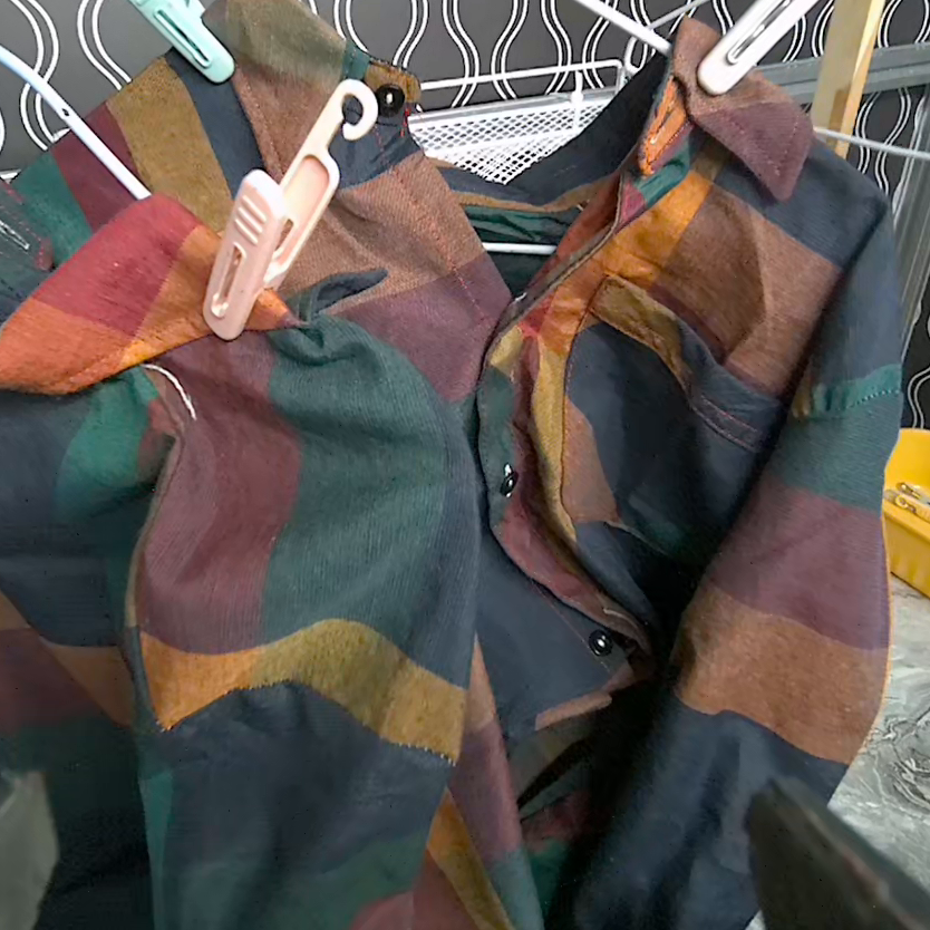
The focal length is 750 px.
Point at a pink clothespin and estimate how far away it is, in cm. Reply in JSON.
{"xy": [278, 211], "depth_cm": 17.7}
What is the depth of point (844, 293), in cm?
26.3
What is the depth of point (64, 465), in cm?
25.3
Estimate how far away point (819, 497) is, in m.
0.276
